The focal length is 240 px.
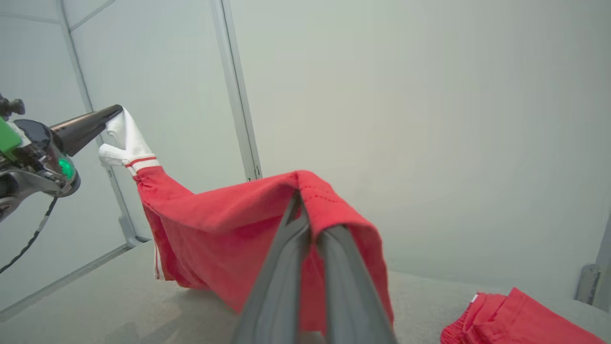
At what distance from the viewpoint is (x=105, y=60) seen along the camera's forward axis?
3.295 feet

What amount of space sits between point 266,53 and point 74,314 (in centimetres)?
73.1

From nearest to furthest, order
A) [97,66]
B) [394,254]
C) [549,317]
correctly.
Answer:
[549,317]
[394,254]
[97,66]

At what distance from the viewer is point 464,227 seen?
60.9cm

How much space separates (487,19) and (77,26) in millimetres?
1590

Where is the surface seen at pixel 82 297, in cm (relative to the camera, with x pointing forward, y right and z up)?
(44.1, -43.8, -24.4)

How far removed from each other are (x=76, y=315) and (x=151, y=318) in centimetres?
16.6

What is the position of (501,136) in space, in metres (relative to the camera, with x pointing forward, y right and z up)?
(0.519, 0.441, 0.083)

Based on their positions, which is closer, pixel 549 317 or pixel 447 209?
pixel 549 317

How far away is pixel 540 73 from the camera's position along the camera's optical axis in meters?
0.459

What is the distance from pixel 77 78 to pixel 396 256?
1641 mm

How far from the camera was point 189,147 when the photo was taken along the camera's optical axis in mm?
928

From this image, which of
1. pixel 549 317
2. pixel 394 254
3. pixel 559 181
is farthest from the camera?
pixel 394 254

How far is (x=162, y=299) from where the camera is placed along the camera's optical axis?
0.408 m

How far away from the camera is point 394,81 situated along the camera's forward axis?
1.883 feet

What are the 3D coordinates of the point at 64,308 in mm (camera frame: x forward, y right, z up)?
(416, -453, -254)

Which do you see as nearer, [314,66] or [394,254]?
[314,66]

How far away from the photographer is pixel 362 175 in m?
0.680

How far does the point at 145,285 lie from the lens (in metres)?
0.452

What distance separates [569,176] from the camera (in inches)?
19.17

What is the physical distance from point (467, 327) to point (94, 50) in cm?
154.5

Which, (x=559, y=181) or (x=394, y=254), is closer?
(x=559, y=181)

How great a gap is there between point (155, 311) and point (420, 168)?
0.639m
